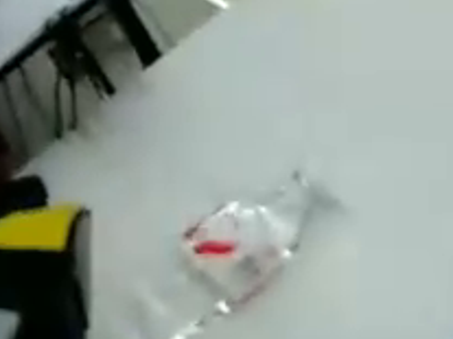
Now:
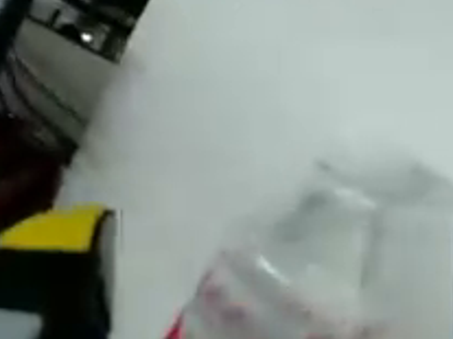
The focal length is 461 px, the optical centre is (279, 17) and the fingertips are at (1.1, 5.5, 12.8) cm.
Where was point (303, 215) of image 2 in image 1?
[272, 197]
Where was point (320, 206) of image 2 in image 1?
[281, 197]
